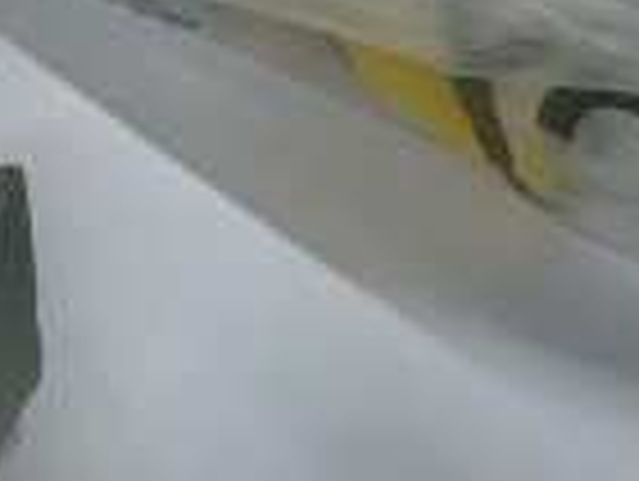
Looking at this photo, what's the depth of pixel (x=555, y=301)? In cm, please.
17.1
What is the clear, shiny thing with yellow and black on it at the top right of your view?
Clear plastic packaging, like a bag
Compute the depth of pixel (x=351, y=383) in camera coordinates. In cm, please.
16.8
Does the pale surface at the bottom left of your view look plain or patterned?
Plain, with no pattern
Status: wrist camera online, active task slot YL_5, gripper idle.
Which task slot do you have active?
My active task slot is YL_5.
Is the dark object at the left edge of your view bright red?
No, it's dark grey
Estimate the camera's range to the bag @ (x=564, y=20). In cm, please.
13.0
